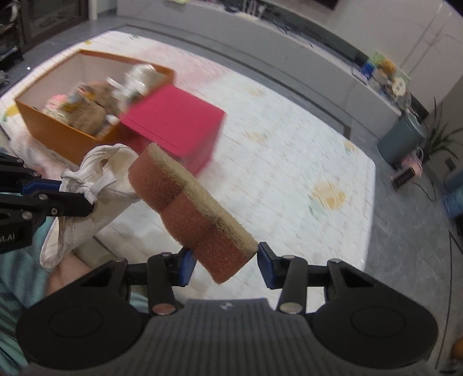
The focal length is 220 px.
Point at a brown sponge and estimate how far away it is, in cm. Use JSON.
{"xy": [191, 213], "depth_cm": 12.0}
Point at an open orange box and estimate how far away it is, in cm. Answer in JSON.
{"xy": [72, 139], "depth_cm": 25.8}
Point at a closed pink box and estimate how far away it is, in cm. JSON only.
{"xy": [179, 121], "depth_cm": 28.5}
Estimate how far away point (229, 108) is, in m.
0.501
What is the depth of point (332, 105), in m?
1.470
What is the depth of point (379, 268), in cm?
86.9
